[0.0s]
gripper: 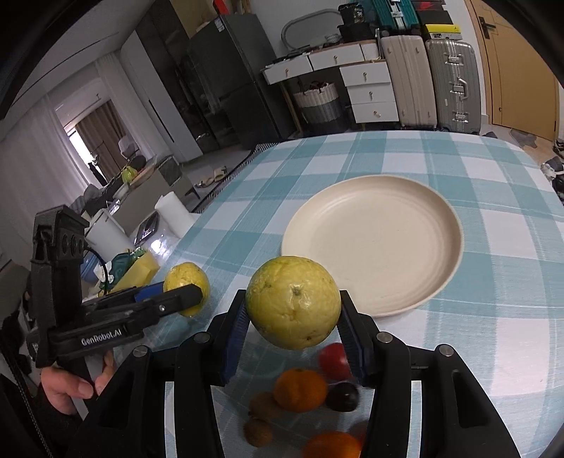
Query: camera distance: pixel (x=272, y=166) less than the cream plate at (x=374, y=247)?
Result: No
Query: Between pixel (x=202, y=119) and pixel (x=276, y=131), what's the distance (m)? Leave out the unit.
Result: 1.105
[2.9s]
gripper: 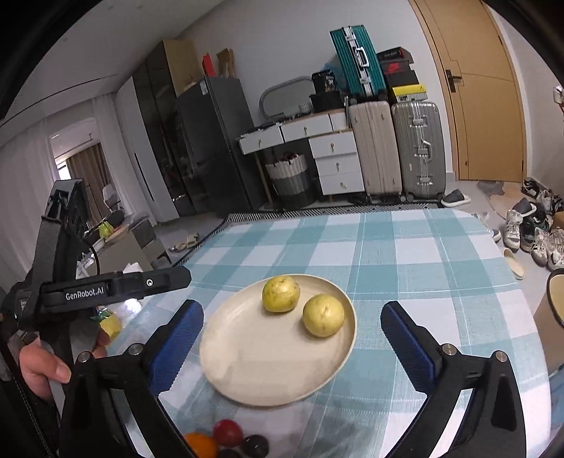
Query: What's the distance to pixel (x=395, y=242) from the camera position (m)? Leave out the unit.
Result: 0.357
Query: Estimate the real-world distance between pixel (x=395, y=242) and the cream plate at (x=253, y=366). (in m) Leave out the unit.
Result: 0.303
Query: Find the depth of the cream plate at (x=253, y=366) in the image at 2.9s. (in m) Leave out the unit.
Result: 0.223
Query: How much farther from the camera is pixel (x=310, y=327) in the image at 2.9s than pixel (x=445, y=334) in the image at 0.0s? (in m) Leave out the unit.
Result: 0.083
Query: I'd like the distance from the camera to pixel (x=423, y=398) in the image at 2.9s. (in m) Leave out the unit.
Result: 0.135
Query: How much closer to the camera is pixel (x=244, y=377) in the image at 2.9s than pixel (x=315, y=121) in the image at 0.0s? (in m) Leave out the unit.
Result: 1.368
